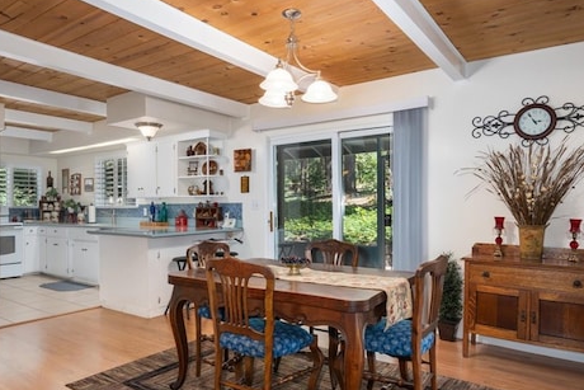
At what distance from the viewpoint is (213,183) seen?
5.74 meters

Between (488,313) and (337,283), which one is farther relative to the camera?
(488,313)

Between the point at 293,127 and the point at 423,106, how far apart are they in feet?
4.82

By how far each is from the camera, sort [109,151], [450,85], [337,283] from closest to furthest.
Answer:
[337,283], [450,85], [109,151]

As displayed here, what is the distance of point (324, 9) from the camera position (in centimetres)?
283

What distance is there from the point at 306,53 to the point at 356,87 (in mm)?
1093

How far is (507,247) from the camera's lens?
3771mm

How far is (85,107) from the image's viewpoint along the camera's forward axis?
501 centimetres

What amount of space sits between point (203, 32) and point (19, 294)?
15.2 feet

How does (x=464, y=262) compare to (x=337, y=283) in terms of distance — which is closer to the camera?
(x=337, y=283)

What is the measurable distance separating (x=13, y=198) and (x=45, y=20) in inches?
238

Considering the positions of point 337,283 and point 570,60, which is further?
point 570,60

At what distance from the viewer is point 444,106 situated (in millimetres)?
4122

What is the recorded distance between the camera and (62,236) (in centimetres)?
662

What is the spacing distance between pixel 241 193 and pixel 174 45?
2.43m

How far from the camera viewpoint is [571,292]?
3.18 metres

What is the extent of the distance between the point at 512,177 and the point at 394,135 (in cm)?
112

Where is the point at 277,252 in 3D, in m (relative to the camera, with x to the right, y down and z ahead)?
(-0.19, 0.70, 5.22)

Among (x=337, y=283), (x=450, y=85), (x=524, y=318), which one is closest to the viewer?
(x=337, y=283)

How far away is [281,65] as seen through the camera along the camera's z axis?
2.65 meters

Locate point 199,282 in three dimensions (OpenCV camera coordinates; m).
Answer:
(-0.55, 0.52, 2.52)

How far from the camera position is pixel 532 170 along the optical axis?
12.1 feet

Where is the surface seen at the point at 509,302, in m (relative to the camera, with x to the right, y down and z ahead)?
(1.65, 0.83, 3.38)
